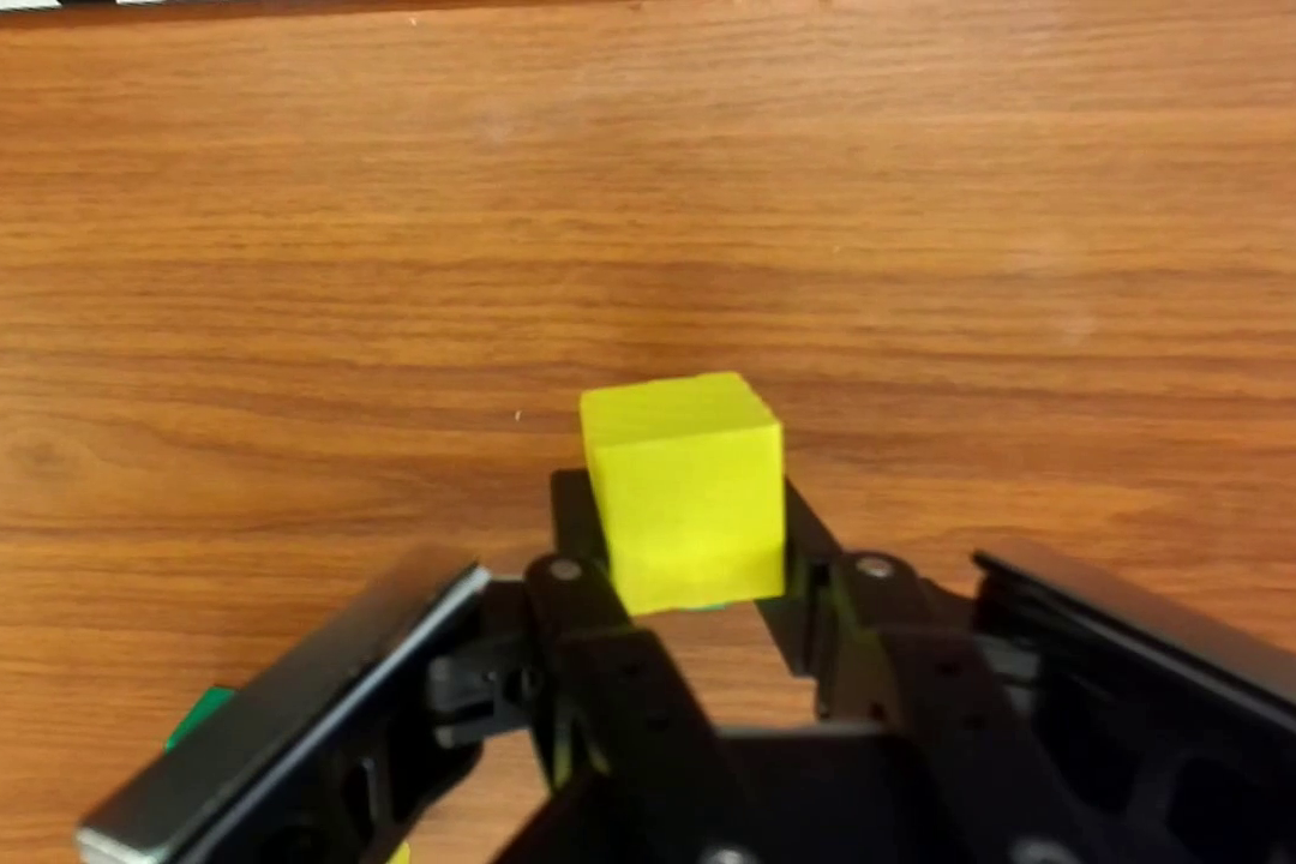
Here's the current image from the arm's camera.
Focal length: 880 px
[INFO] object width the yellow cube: 3 centimeters
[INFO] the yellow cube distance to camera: 14 centimeters
